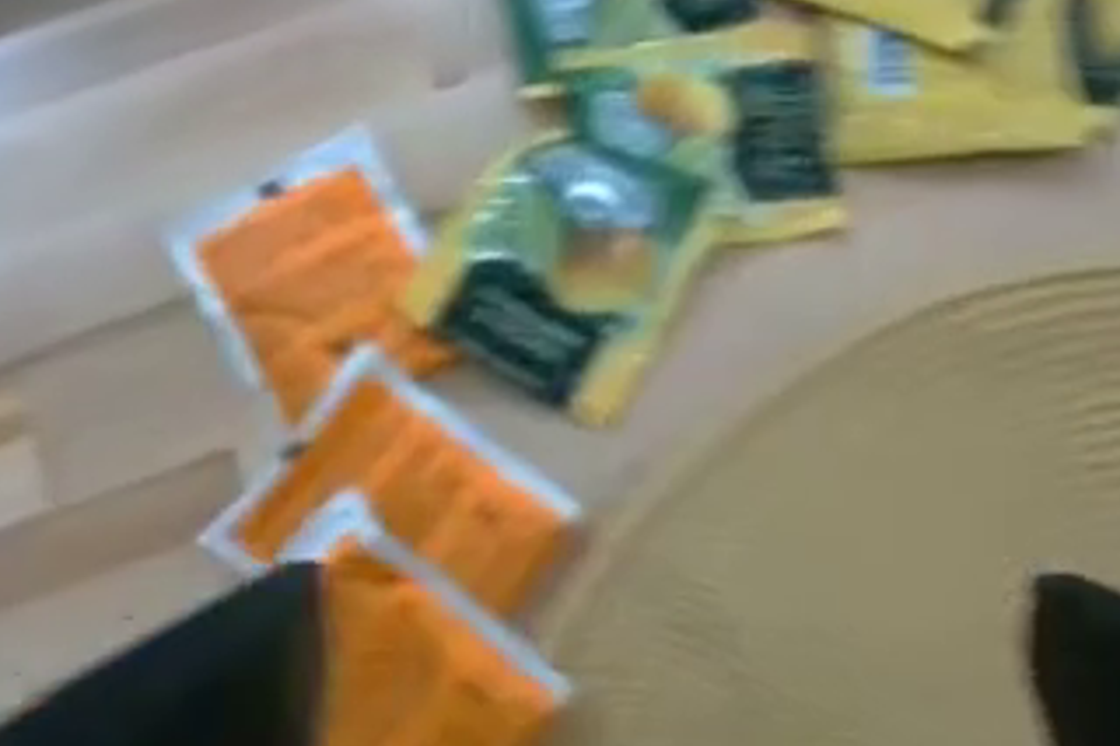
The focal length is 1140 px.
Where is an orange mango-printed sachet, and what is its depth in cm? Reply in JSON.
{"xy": [467, 502], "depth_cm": 28.8}
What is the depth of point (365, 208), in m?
0.320
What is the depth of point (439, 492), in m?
0.289
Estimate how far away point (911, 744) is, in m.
0.266
